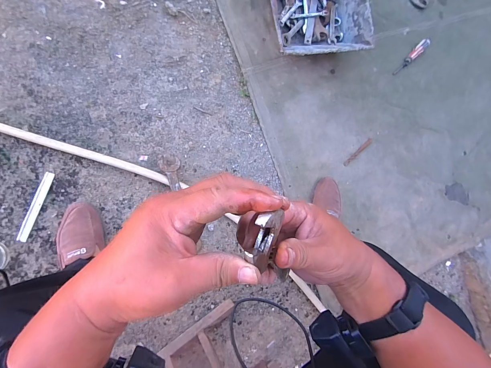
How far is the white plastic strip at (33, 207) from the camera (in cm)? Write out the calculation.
Edge pixels: (50, 172), (20, 241)
Actual span across the line of sight: about 18.9 cm
Apparent span = sqrt((50 - 20)^2 + (241 - 172)^2) = 75 px
Focal length: about 250 px
Depth = focal length * actual span / apparent span = 250 * 18.9 / 75 = 63.0 cm
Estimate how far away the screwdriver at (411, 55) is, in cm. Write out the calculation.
Edge pixels: (394, 74), (430, 39)
Actual span across the line of sight: about 17.8 cm
Apparent span = sqrt((430 - 394)^2 + (74 - 39)^2) = 50 px
Depth = focal length * actual span / apparent span = 250 * 17.8 / 50 = 89.0 cm
